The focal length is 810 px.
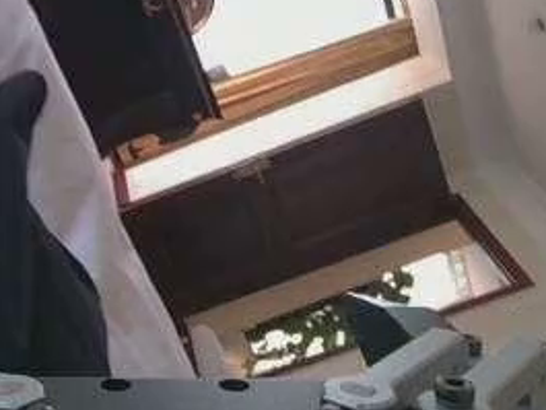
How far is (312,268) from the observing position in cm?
546.8

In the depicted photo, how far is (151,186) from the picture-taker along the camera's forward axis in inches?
199.99

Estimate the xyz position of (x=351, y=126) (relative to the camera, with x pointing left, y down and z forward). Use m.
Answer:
(-0.457, -0.487, 5.081)

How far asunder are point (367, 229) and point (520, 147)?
1.036 metres

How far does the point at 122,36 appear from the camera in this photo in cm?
326.0

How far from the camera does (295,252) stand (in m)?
5.373

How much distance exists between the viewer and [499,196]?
5370 millimetres

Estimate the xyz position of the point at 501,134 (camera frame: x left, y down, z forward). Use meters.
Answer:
(-1.395, -0.455, 5.374)

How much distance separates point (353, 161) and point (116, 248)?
4.576 metres

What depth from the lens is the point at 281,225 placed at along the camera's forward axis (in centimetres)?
526.0

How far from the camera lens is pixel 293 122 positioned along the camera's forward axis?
5.161 metres

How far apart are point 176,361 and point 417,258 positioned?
4769 mm

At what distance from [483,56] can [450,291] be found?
1412 mm

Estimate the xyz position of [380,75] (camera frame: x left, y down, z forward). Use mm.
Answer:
(-656, -829, 5255)

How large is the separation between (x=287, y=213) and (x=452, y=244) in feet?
3.402

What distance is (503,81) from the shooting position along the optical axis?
5011mm

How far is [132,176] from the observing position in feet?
17.090
